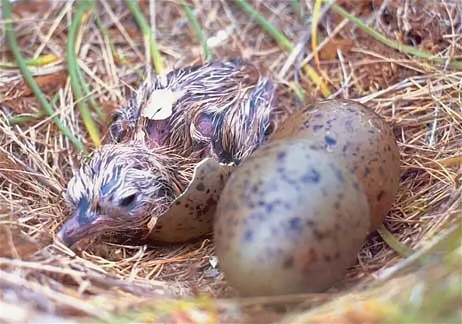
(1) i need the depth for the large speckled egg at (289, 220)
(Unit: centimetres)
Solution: 19.2 cm.
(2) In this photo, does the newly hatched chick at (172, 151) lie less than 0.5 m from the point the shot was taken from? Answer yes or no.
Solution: Yes.
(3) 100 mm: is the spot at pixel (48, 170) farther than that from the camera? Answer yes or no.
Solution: Yes.
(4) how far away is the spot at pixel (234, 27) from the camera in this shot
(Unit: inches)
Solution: 11.7 in.
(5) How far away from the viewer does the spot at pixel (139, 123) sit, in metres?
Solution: 0.245 m.
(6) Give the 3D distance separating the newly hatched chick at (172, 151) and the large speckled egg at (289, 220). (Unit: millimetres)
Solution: 59 mm.
